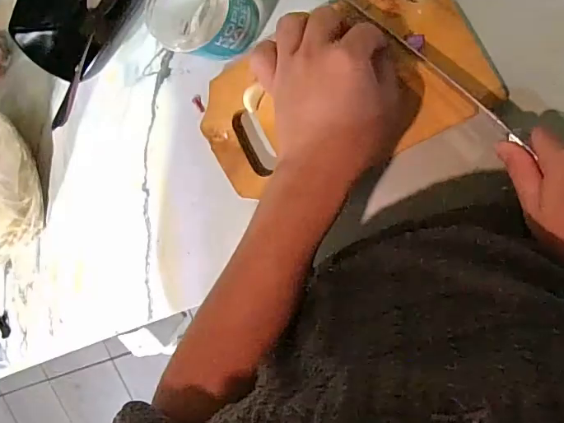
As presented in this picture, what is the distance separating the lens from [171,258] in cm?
47.6

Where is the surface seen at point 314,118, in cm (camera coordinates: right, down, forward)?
(1.9, -5.8, 31.2)

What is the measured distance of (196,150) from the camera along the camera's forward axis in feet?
1.481

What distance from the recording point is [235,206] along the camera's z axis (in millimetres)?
436

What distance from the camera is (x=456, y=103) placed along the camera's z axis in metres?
0.372

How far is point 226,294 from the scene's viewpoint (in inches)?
13.40

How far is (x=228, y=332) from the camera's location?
33.1cm

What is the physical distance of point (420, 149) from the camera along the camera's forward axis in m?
0.406

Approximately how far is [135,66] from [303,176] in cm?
24.6

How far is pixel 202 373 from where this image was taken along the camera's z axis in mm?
328

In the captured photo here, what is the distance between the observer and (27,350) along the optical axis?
58.2 cm

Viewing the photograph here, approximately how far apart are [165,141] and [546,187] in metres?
0.331

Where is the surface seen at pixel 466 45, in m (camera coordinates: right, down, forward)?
(0.136, -0.135, 0.363)

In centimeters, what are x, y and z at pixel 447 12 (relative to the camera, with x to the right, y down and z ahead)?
(12.1, -16.2, 36.4)

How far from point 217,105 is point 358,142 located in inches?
6.50
